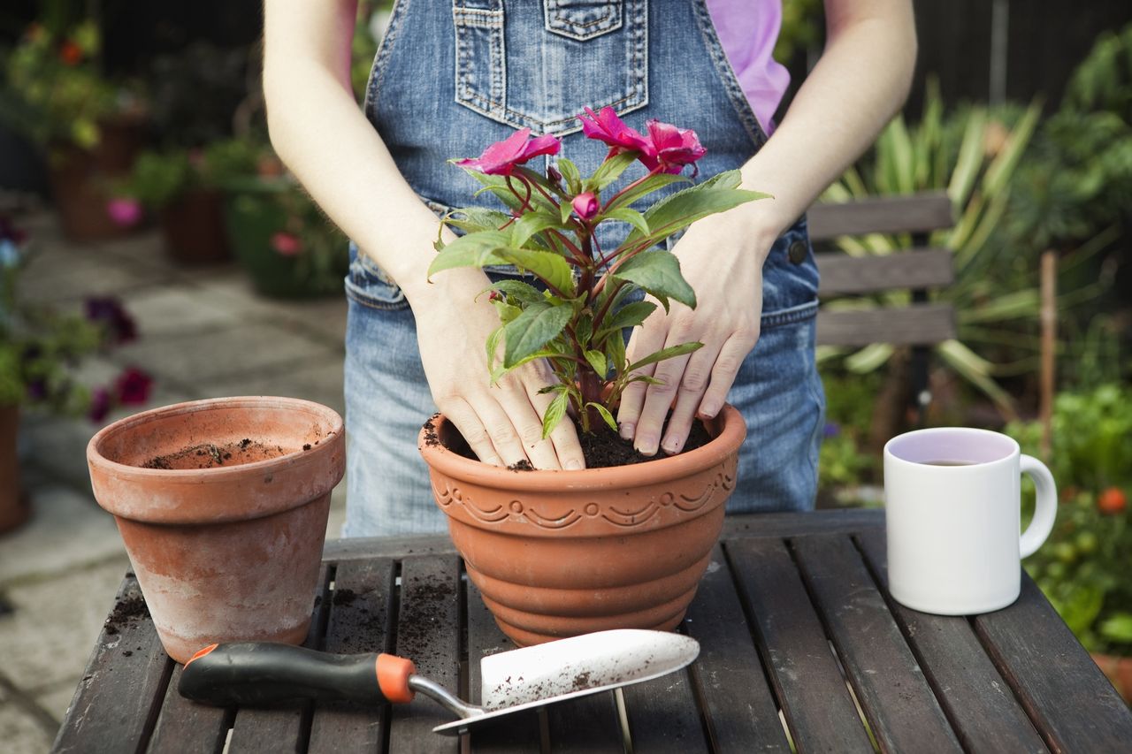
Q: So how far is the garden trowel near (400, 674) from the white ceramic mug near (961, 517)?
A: ~34 cm.
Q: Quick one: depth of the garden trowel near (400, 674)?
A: ~99 cm.
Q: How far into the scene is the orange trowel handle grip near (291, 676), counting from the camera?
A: ~100 cm.
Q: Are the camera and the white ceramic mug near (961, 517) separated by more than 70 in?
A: No.
